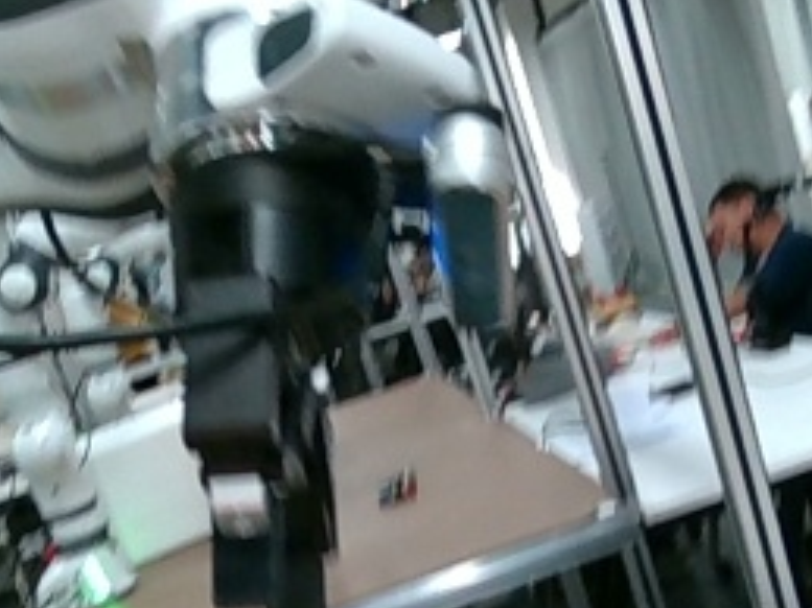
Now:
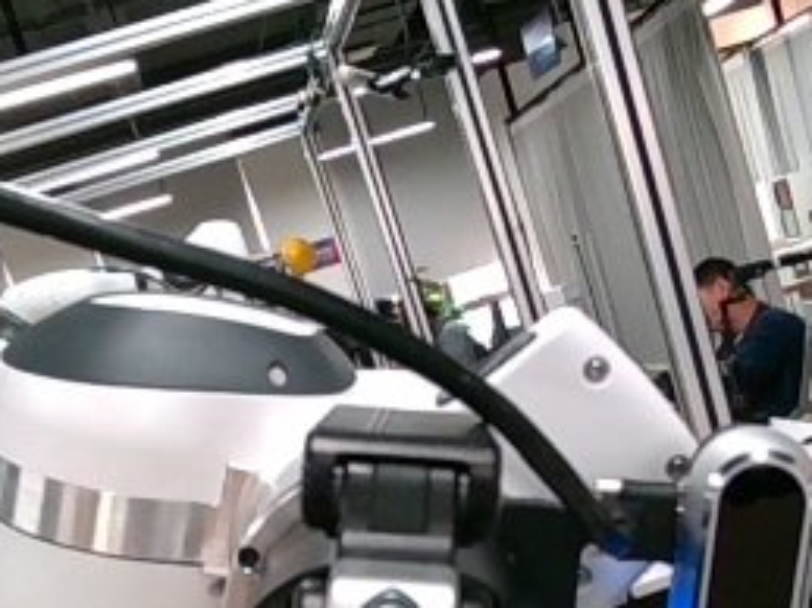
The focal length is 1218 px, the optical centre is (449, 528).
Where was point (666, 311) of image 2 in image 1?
[667, 239]
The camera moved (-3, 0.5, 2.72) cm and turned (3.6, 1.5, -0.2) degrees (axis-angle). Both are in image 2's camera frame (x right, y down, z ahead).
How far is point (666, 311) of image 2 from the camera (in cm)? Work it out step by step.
Same point in image 1: (667, 239)
Lens distortion: small
Without the rotation = (667, 239) rotated by (-3.6, -1.5, 0.2) degrees = (633, 321)
Disparity in x = 633 - 666 = -33 px
Pixels from centre = 633 - 449 = 184 px
Depth = (focal length * move right - pixels from centre * move ahead) / disparity = (1218 * (-3) - 184 * 2.72) / (-33) = (-3654 - 500.48) / (-33) = -4154.48 / (-33) = 125.9 cm
